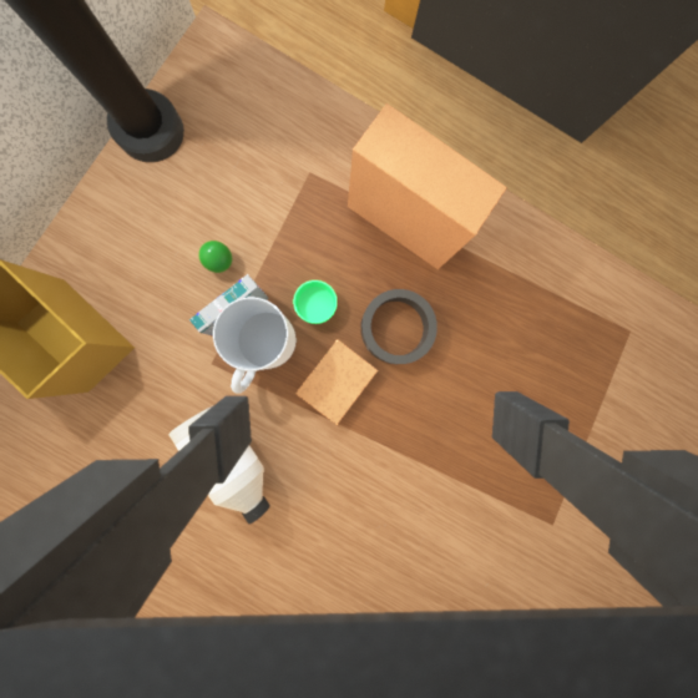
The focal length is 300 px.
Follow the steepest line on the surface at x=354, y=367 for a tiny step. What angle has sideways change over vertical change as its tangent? About 90 deg.
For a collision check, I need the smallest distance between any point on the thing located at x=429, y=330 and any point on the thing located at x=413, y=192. About 54 millimetres.
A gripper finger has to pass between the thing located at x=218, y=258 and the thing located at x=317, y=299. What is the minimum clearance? About 92 millimetres.
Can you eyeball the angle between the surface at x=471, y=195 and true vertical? About 90 deg.
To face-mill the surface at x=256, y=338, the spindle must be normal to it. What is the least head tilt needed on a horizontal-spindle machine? About 90 deg.
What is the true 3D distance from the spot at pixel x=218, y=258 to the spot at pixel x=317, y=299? About 131 millimetres.
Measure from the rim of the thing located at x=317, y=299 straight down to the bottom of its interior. About 18 millimetres.
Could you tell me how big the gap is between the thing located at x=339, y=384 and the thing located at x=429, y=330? About 13 millimetres.
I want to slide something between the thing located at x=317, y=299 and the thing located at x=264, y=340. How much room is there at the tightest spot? About 15 millimetres.
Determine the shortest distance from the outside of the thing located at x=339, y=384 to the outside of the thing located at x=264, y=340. About 36 millimetres.
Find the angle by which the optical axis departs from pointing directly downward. About 4 deg.
